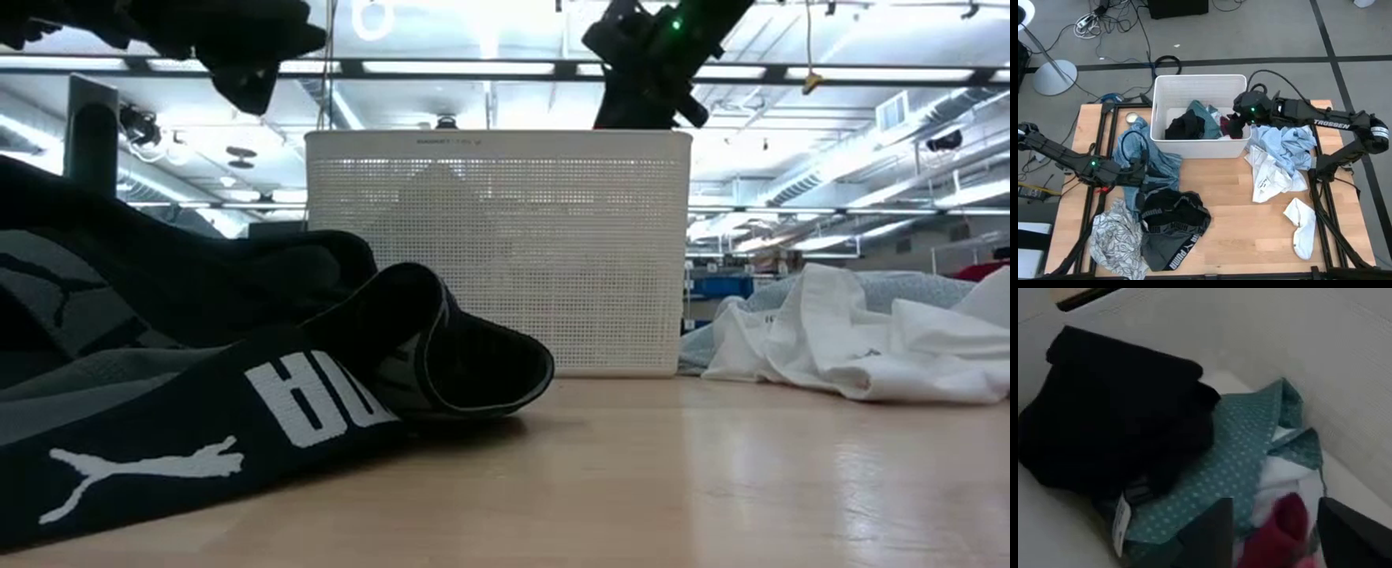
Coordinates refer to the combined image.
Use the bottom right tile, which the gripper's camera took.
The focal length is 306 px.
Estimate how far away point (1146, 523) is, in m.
0.24
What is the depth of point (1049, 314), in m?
0.26
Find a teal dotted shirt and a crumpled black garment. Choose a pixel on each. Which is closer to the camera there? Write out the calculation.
Teal dotted shirt: pixel (1216, 466), depth ≈ 25.6 cm
Crumpled black garment: pixel (1110, 406), depth ≈ 21.8 cm
Comparison: 21.8 < 25.6
Closer to the camera: crumpled black garment
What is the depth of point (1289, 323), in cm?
32.2
